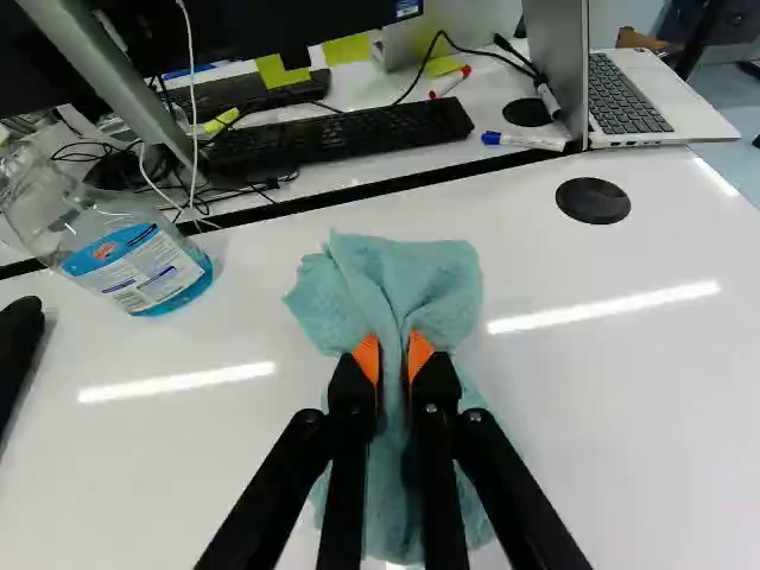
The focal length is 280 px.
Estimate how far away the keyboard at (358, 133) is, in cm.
45.4
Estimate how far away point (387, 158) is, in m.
0.464
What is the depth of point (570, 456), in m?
0.238
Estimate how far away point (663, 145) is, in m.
0.412
